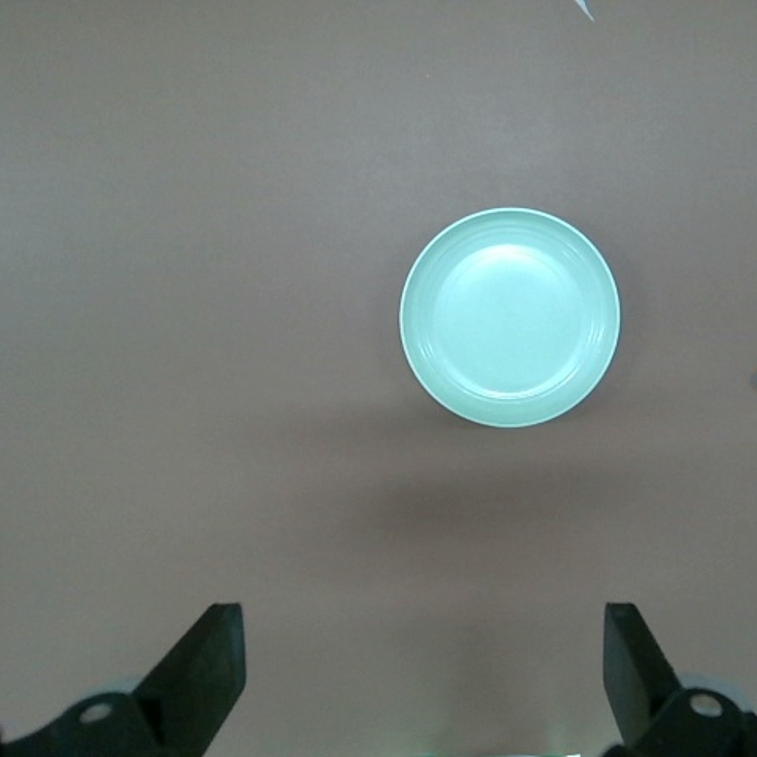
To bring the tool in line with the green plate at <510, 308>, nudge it right.
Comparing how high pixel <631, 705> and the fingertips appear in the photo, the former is lower.
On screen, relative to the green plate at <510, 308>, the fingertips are lower.
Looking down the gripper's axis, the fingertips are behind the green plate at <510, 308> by 16 in.
